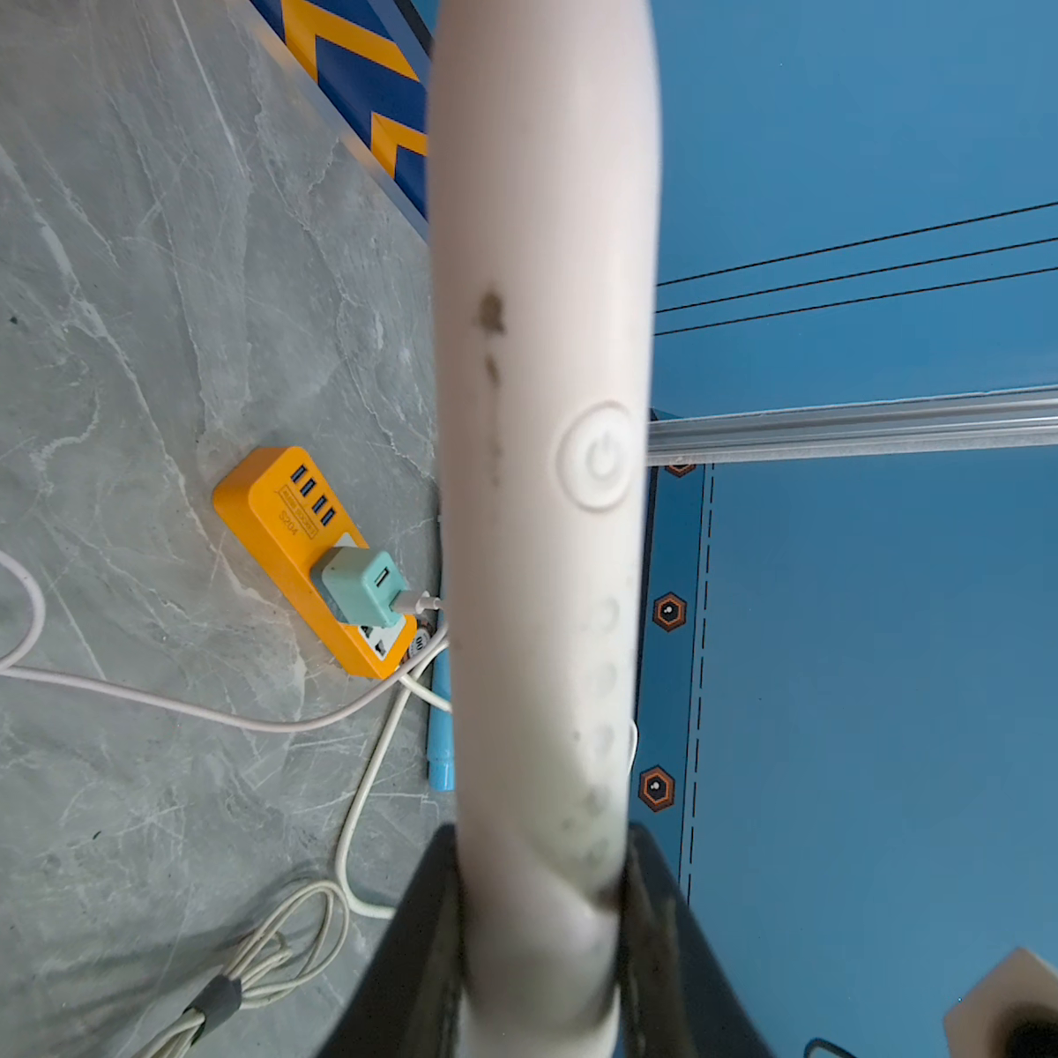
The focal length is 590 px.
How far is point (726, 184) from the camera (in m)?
0.45
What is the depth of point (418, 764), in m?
0.48
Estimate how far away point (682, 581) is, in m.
0.77
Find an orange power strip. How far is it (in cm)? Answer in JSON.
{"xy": [278, 504], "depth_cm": 33.0}
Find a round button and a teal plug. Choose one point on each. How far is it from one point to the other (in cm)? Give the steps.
Round button: pixel (601, 443), depth ≈ 6.0 cm
Teal plug: pixel (361, 578), depth ≈ 32.7 cm
Gap across the image ≈ 11.4 cm
Depth gap = 32.7 - 6.0 = 26.7 cm
Total distance = √(gap across the image² + depth gap²) = √(11.4² + 26.7²) = 29.0 cm
